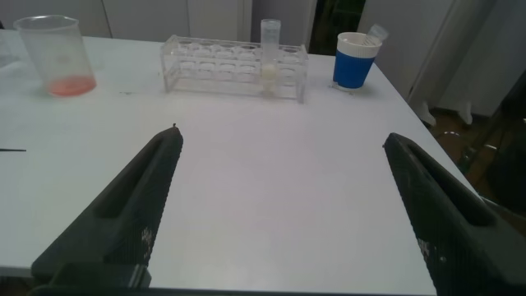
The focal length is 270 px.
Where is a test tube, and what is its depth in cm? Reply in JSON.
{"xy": [271, 25], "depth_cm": 40.5}
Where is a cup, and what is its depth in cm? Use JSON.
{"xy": [355, 53], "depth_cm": 45.5}
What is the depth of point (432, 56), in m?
1.41
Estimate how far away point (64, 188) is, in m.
0.28
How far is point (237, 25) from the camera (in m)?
1.03
